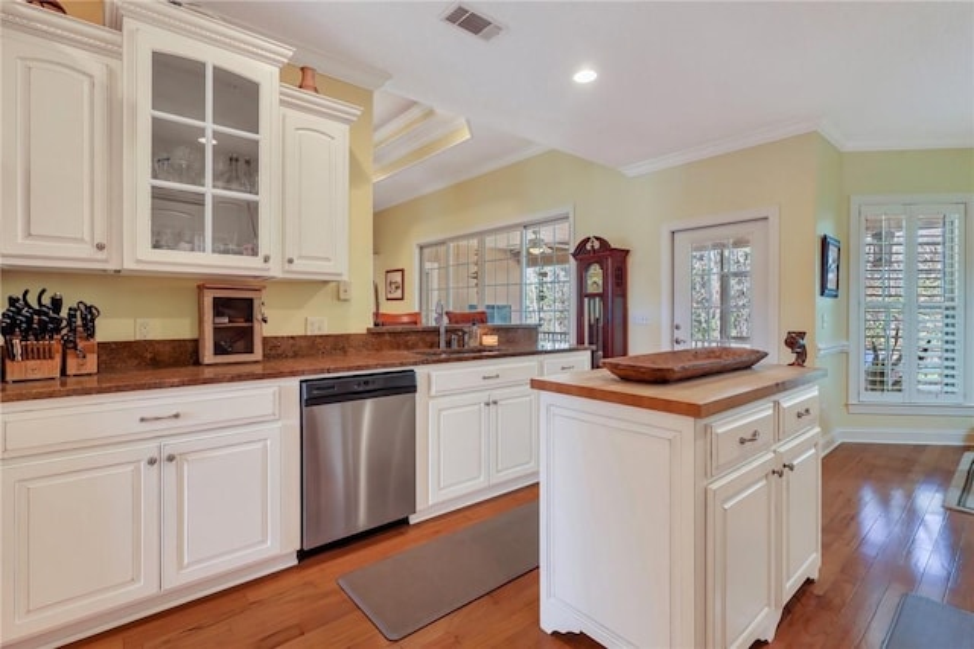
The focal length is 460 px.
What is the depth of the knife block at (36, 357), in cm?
171.5
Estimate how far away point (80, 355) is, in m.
1.858
